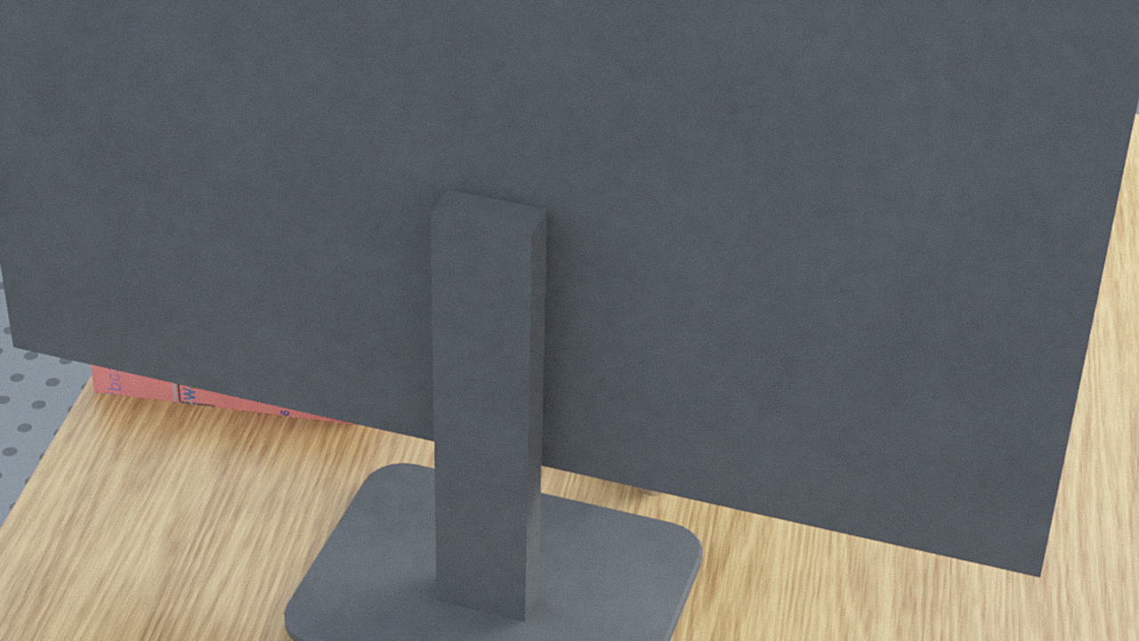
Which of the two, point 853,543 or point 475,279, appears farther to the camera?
point 853,543

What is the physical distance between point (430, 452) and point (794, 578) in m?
0.25

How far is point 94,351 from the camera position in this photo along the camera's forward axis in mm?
1272

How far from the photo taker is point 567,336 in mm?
1156

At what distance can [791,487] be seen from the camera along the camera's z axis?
3.824 feet

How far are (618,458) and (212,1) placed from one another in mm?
332

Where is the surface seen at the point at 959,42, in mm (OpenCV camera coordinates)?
(180, -128, 988)

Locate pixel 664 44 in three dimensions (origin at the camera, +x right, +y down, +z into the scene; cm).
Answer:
(4.6, -13.3, 103.7)

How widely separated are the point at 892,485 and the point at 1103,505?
0.28 meters

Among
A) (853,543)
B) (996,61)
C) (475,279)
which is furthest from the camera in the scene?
(853,543)

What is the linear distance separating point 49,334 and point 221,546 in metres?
0.17

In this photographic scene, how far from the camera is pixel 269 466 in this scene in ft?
4.50

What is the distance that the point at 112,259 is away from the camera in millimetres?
1227

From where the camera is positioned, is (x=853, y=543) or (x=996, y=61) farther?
(x=853, y=543)

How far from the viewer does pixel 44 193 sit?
1.22 meters

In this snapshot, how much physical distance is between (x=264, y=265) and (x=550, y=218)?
17.9 cm

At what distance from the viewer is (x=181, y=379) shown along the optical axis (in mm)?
1263

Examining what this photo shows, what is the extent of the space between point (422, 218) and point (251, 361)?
162 millimetres

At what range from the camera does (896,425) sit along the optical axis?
1.12 metres

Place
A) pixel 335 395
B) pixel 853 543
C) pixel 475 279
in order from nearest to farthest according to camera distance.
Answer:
1. pixel 475 279
2. pixel 335 395
3. pixel 853 543

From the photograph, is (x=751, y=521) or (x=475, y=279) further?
(x=751, y=521)

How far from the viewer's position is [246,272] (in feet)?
3.94

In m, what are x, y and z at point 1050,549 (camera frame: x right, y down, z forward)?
(0.298, 0.142, 1.327)
